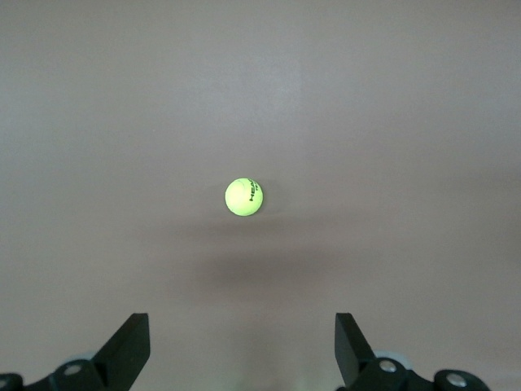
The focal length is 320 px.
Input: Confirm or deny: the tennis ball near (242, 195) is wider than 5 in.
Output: Nope
